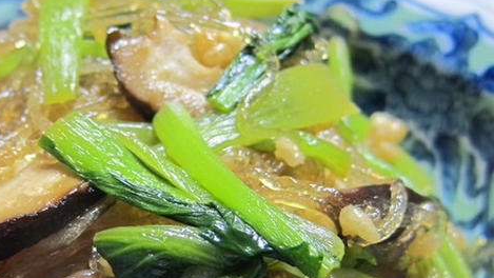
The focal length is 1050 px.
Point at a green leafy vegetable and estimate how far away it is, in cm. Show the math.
Pixel: (145, 183)
Edges: (48, 128), (268, 251)
Apparent size = sqrt((268 - 48)**2 + (251 - 128)**2) = 252 px
Actual size ~ 4.8 cm
Distance = focal length * actual size / apparent size = 1050 * 4.8 / 252 = 20.0 cm
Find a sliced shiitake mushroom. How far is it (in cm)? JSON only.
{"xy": [4, 219], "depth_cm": 19.6}
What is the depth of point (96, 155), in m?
0.203
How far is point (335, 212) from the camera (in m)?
0.207
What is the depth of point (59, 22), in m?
0.250
